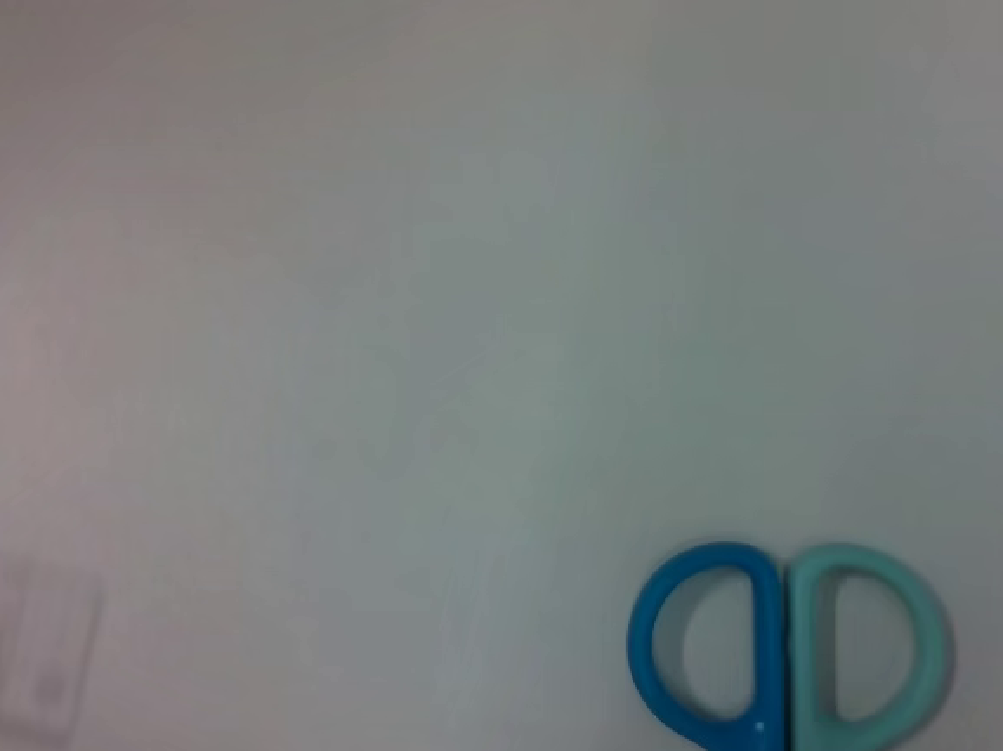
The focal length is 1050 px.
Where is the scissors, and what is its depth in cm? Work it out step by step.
Location: (832, 750)
Edge pixels: (637, 687), (944, 687)
Span in the image = 944 − 637 = 307 px
Actual span ≈ 5.2 cm
Depth = focal length × actual span / span in the image = 1050 × 5.2 / 307 = 17.8 cm
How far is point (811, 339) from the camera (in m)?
0.193
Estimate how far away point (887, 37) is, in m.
0.195
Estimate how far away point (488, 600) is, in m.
0.195
